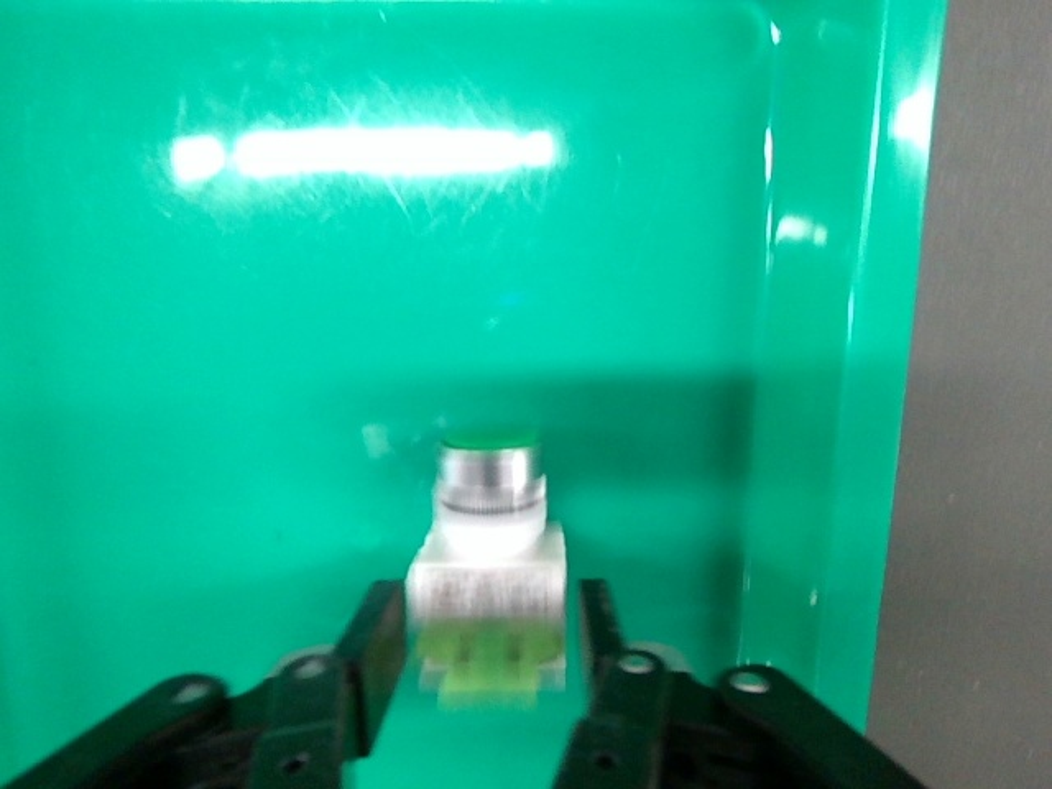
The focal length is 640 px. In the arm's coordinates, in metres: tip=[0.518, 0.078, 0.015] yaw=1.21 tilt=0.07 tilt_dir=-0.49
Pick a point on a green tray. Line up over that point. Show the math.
Green tray: pixel (316, 237)
Where the gripper would land: (491, 642)
Offset right in the image ≈ -0.043 m
Offset up in the image ≈ 0.105 m
Image right, in the arm's axes = (cos(yaw), sin(yaw)) = (cos(1.21), sin(1.21)) = (0.353, 0.936)
Image up, in the arm's axes = (-sin(yaw), cos(yaw)) = (-0.936, 0.353)
Move = offset right × image right + offset up × image up = -0.043 × (0.353, 0.936) + 0.105 × (-0.936, 0.353) = (-0.113, -0.003) m
New position = tip + move = (0.518, 0.078) + (-0.113, -0.003) = (0.405, 0.075) m
Distance to move = √((-0.113)² + (-0.003)²) = 0.113 m
Already lined up (within 0.02 m)? 0.113 ≥ 0.02, so no
